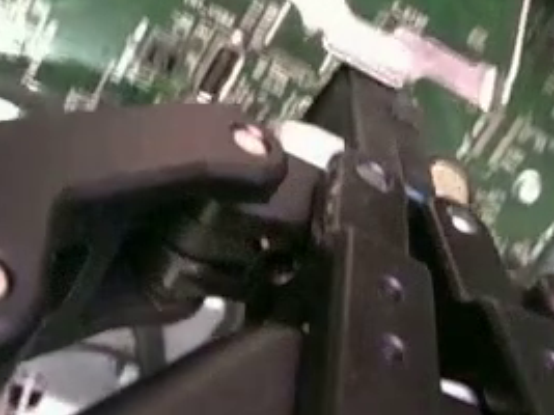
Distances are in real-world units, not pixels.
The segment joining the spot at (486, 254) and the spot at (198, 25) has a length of 9.9 cm.
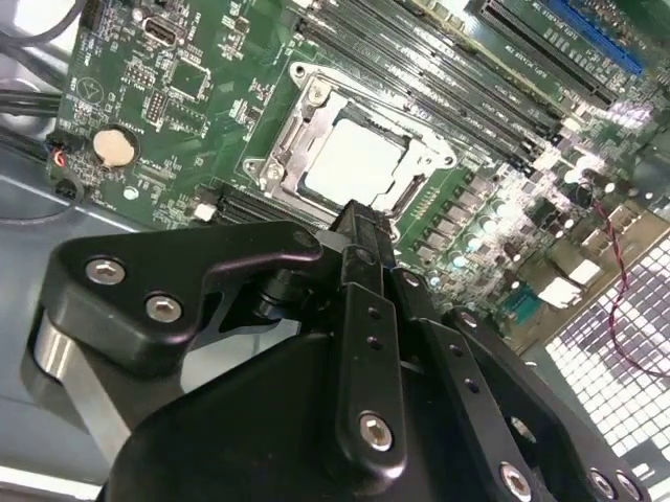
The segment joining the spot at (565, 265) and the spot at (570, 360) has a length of 5.8 cm.
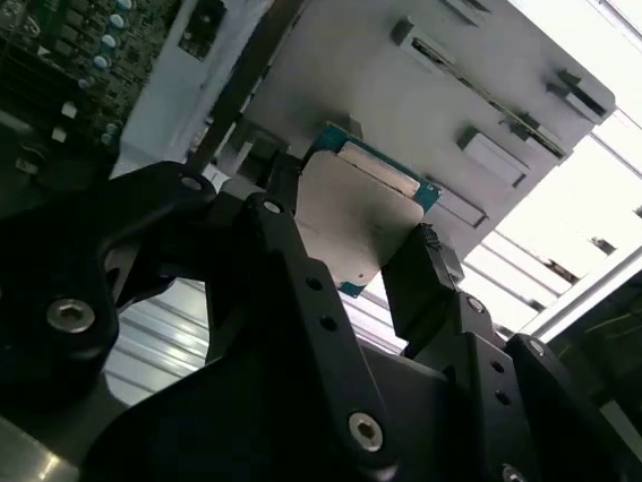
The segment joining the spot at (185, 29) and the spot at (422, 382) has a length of 12.7 cm.
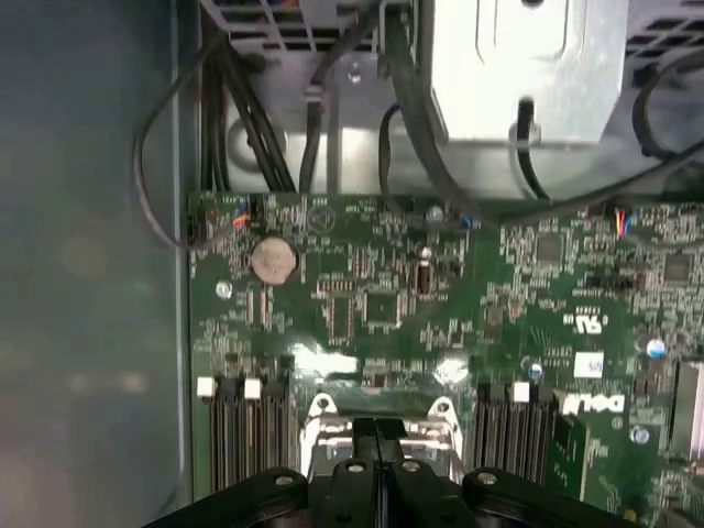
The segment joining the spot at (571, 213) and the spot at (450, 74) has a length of 11.6 cm.
